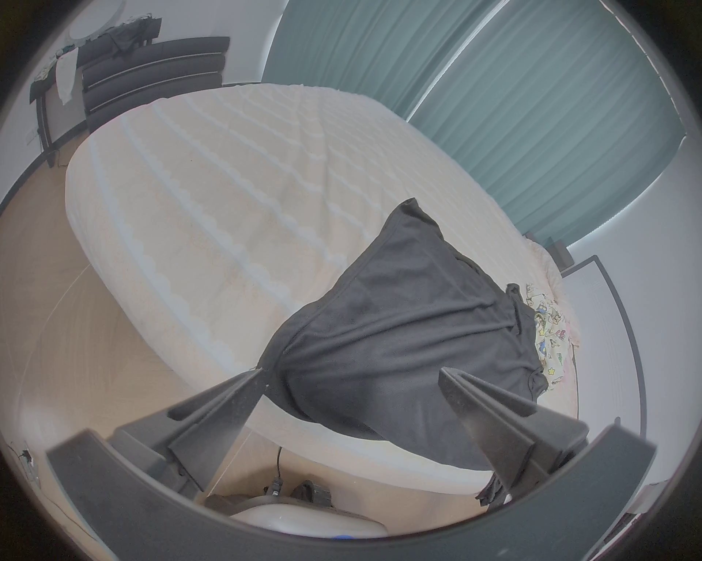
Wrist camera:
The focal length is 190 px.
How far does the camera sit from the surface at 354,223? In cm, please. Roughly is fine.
27cm.
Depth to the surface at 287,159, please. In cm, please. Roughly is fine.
27cm.
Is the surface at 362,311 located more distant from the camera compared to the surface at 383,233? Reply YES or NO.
NO.
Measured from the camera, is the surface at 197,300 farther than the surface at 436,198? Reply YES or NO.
NO.
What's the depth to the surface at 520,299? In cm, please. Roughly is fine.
41cm.
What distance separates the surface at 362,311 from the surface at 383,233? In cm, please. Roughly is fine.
14cm.
